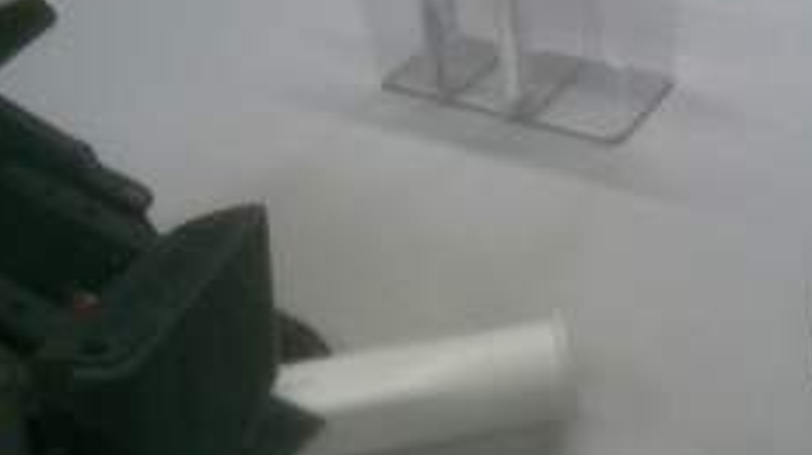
the white tube seen at x=425, y=393 end-to-end length = 6.3 cm
the white tube seen at x=425, y=393 camera distance = 18.4 cm
the white tube seen at x=425, y=393 width across = 2.5 cm
